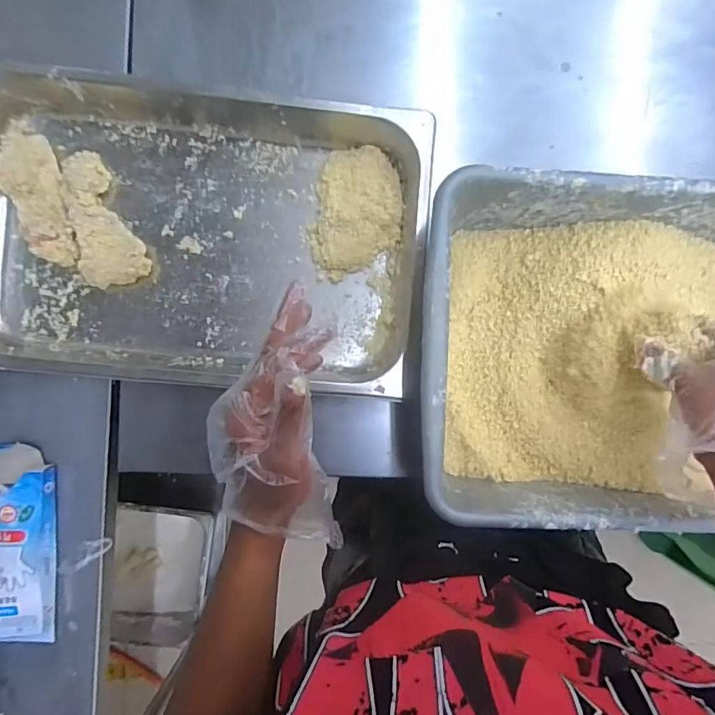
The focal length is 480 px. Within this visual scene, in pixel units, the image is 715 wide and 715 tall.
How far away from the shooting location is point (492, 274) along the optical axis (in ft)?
1.848

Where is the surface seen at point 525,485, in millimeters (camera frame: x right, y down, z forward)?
(185, 142, 519)

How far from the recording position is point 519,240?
1.819ft

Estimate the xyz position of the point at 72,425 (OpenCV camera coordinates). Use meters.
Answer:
(-0.339, 0.083, 0.591)

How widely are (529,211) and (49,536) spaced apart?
65.6cm

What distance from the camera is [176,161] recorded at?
60.9cm

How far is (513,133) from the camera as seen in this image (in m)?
0.715

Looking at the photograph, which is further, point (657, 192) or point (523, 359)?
point (523, 359)

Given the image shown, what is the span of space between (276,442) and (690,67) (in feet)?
2.438

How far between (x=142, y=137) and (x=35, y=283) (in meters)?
0.215

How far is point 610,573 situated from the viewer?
1.523 ft

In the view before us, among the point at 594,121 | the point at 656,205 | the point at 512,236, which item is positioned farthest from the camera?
the point at 594,121

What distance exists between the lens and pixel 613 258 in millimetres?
512

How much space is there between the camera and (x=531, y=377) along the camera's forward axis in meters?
0.548

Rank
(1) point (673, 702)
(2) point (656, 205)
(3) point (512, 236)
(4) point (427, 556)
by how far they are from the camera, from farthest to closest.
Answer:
(3) point (512, 236) → (2) point (656, 205) → (4) point (427, 556) → (1) point (673, 702)

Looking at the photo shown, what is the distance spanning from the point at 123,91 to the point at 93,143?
7.4 centimetres

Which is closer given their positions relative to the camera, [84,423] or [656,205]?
[656,205]

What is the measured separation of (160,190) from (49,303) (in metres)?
0.189

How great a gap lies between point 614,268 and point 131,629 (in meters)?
1.250

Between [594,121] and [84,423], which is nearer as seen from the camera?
[84,423]

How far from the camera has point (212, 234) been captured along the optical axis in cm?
60.7

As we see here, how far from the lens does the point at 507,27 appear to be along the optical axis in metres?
0.666

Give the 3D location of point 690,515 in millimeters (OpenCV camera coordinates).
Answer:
(325, 154, 452)
